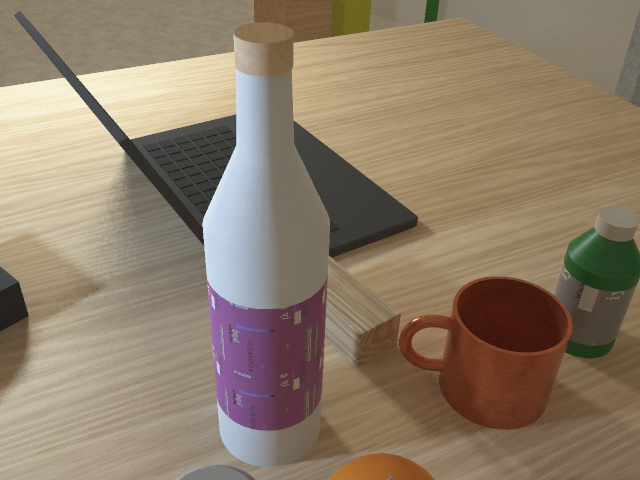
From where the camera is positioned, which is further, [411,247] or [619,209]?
[411,247]

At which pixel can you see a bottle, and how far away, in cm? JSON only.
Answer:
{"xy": [599, 281], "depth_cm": 54.4}

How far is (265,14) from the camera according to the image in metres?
2.997

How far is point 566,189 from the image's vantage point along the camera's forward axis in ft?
2.669

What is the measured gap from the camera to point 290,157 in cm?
37.8

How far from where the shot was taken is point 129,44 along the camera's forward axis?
135.75 inches

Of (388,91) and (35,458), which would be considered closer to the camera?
(35,458)

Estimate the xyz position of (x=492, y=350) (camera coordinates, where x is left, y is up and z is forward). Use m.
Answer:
(-0.121, -0.077, 0.485)

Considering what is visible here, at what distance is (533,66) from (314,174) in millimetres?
517

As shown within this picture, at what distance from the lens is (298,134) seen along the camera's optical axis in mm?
878

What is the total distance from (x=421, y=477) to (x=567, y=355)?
0.800 ft

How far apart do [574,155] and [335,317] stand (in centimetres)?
47.0

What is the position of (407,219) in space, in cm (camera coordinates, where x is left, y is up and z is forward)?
(-9.2, 2.2, 73.1)

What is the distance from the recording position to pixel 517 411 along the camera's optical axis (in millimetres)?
515

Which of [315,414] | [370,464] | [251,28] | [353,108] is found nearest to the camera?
[251,28]

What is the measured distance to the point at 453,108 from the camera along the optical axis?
982mm

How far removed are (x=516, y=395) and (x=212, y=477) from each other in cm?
26.0

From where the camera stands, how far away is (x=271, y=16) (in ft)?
9.662
